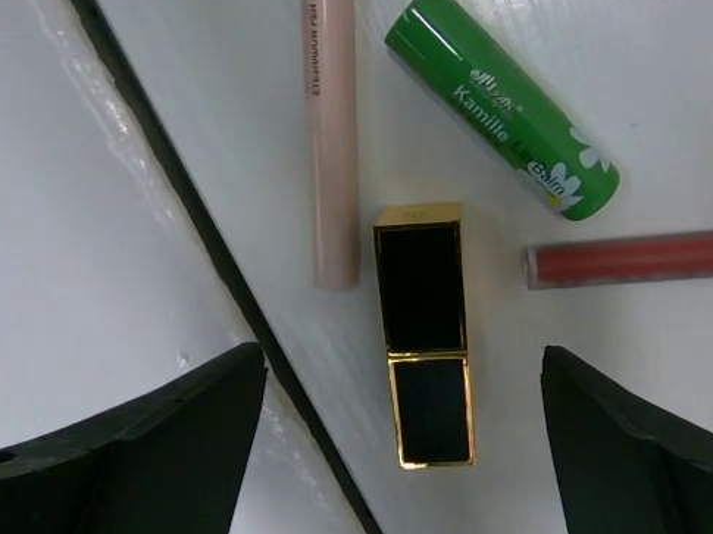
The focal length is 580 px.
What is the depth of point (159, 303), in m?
0.177
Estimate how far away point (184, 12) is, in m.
0.151
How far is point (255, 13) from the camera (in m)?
0.150
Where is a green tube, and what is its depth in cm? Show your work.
Pixel: (434, 37)
Opposite edges: (407, 9), (603, 205)
Span in the image = √((603 − 407)² + (205 − 9)²) = 277 px
Real span ≈ 6.7 cm
Distance from the camera = focal length × real span ÷ span in the image = 580 × 6.7 ÷ 277 = 14.0 cm
